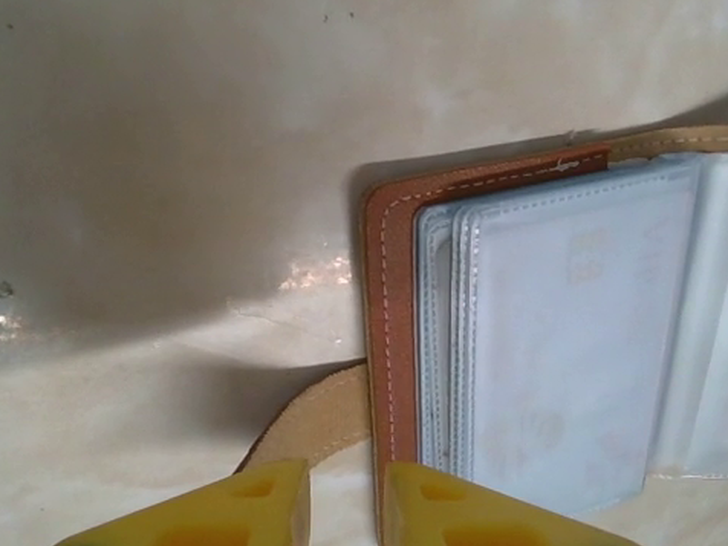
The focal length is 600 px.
Along the camera's viewing axis, the card holder at (x=392, y=280) is 12.3 cm out.
Measured in 3D, the distance from the card holder at (x=392, y=280) to the table at (x=95, y=127) is 6.1 cm.
The distance separating point (x=11, y=167) and point (x=663, y=188) is roughly 12.5 cm.
Checking point (x=693, y=465) against the table at (x=95, y=127), the farther from the camera turns out to be point (x=693, y=465).
Point (x=664, y=113) appears at a camera distance of 13.8 cm.
The difference in camera distance, point (x=522, y=432) minus point (x=167, y=193), is 4.2 cm.
The distance from the camera to point (x=663, y=188) minus the distance to point (x=317, y=26) comes out to 2.8 cm.
